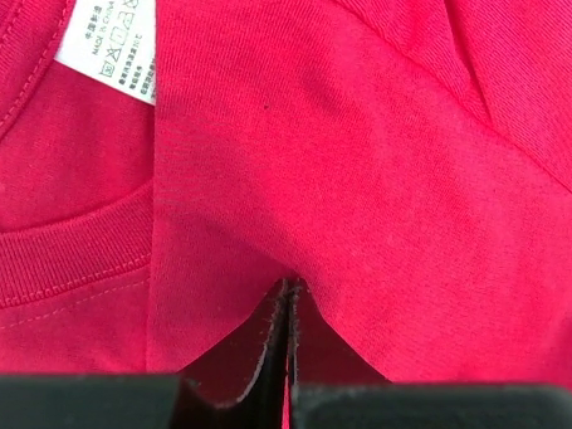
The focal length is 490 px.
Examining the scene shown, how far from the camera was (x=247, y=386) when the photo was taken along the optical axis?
75 millimetres

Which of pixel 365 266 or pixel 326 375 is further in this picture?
pixel 365 266

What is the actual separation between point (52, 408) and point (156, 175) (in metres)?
0.102

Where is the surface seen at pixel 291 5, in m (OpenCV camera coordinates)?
(0.001, -0.052, 0.124)

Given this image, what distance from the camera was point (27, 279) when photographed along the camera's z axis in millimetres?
134

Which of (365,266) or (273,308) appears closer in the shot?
(273,308)

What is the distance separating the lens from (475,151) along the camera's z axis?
143mm

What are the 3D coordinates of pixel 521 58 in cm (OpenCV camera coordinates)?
(6.5, -4.3, 13.3)

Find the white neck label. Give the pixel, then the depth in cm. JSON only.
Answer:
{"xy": [110, 33], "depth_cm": 11.9}

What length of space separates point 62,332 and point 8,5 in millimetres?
86

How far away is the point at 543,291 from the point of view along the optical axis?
6.45 inches

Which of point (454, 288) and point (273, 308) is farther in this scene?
point (454, 288)

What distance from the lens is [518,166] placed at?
14.8cm

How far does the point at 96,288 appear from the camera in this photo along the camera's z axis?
0.457ft

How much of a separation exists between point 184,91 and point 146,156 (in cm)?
2.0

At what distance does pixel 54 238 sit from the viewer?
0.434 ft

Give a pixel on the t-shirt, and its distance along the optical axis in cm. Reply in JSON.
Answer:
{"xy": [405, 154], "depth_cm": 14.1}

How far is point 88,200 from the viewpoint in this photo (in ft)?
0.436
